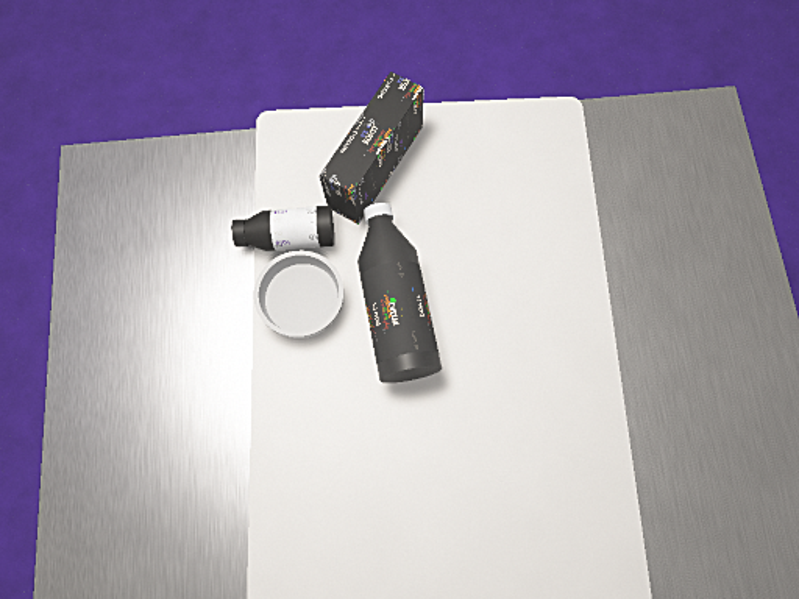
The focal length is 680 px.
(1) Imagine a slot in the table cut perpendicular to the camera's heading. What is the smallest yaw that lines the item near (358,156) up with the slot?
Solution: 59°
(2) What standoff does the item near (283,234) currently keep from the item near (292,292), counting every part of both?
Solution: 0.5 centimetres
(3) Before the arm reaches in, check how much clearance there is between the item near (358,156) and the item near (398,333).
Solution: 0.6 centimetres
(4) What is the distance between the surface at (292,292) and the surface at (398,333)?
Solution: 14.2 centimetres
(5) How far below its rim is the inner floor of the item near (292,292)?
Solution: 2.0 centimetres
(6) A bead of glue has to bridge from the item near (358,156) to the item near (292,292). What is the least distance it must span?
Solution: 5.9 centimetres
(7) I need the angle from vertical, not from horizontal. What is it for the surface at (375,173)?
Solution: 1°
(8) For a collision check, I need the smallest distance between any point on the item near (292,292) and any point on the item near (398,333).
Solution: 2.0 centimetres
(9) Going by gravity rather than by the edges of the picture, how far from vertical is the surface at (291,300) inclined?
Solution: 90°
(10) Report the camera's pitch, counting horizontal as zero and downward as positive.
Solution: 73°
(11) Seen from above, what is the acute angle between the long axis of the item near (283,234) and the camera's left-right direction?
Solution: 5°
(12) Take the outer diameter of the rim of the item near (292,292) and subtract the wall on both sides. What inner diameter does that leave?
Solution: 8.5 centimetres
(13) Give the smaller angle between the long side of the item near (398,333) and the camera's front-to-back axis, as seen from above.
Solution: 8°
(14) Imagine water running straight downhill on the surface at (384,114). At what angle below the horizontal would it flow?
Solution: 0°
